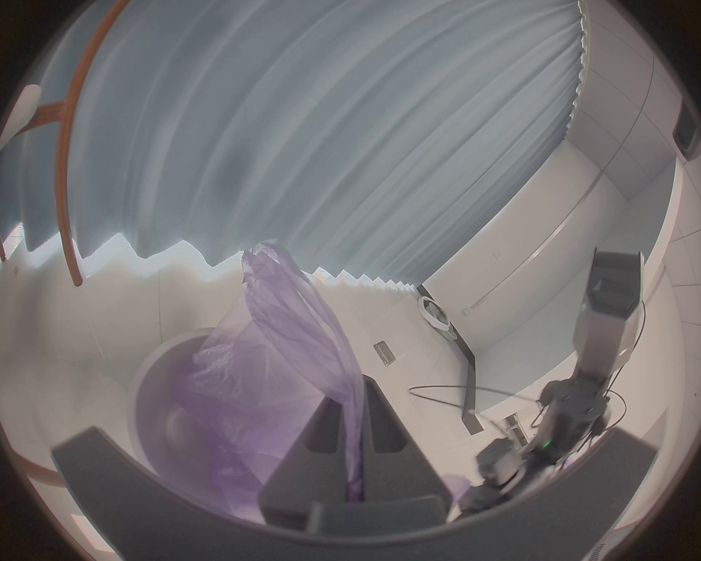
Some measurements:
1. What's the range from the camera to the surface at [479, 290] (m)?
About 1.663 metres.
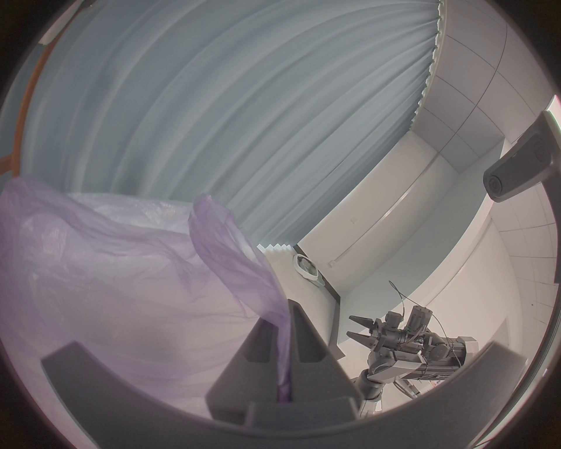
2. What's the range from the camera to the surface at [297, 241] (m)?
About 1.973 metres.
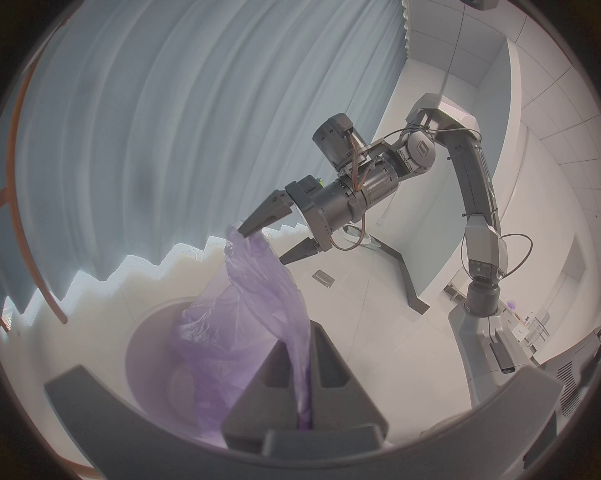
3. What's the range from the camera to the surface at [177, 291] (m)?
About 0.453 metres.
